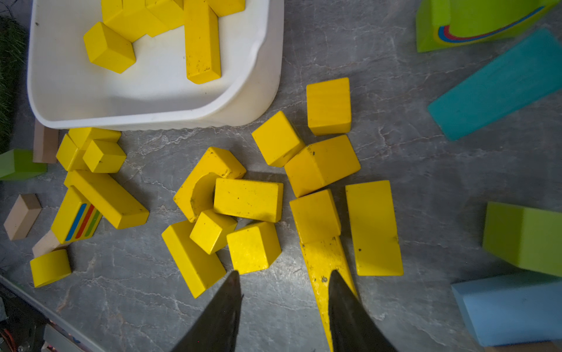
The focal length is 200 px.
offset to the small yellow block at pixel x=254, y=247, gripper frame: left by 2.2 cm, down by 2.6 cm and forward by 4.6 cm
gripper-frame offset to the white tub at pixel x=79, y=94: left by 22.0 cm, up by 6.2 cm and forward by 15.8 cm
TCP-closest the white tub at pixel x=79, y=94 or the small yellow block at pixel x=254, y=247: small yellow block
